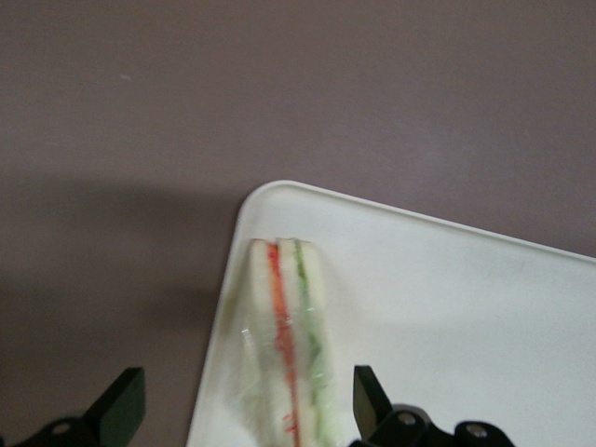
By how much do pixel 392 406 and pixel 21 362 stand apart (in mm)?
303

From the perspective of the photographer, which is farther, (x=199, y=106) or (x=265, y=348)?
(x=199, y=106)

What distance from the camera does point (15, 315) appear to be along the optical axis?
0.277 meters

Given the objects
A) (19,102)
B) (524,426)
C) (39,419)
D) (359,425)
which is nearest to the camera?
(359,425)

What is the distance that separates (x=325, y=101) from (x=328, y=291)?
0.484ft

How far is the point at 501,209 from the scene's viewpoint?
0.959 ft

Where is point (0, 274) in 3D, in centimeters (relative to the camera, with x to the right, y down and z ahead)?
(-22.8, 3.5, 27.3)

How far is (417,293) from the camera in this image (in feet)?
0.972

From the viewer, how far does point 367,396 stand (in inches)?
4.81

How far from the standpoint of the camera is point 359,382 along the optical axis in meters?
0.133

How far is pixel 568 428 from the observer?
321 millimetres

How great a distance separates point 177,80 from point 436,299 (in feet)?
0.870

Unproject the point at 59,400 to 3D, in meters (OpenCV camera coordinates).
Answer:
(-0.193, 0.138, 0.287)

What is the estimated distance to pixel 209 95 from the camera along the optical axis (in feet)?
0.876

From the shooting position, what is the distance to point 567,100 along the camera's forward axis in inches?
11.24

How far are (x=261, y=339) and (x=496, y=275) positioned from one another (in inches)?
7.93

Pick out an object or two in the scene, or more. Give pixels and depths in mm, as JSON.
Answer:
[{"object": "cream tray", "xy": [447, 298], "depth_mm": 299}, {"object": "sandwich", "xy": [284, 327], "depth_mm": 240}]
